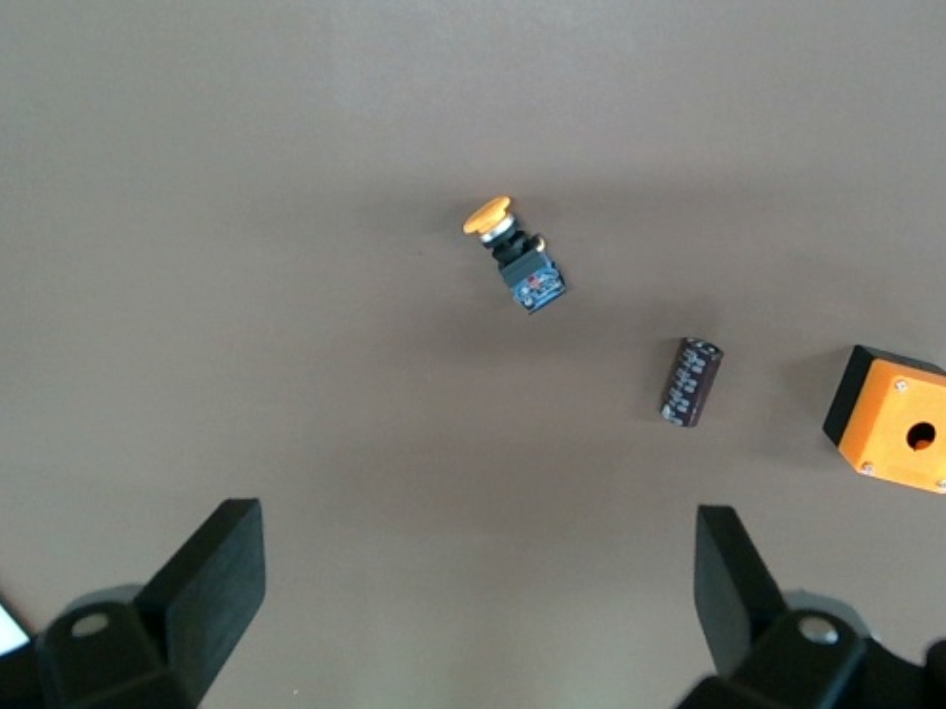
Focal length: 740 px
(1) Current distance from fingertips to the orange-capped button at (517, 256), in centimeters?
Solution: Approximately 36.2 centimeters
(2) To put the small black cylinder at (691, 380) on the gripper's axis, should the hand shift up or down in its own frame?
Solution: Down
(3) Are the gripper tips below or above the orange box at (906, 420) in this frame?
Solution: Below
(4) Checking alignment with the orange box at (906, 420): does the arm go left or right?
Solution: Right
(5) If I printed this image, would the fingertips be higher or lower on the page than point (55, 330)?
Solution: Lower
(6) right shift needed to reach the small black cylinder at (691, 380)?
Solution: Yes
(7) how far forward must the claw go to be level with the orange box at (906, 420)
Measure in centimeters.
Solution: Approximately 34.1 centimeters
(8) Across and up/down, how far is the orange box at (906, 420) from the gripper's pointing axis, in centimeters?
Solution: Right 27.6 centimeters; down 9.8 centimeters
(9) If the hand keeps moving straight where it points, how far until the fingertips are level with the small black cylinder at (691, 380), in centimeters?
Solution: Approximately 37.2 centimeters
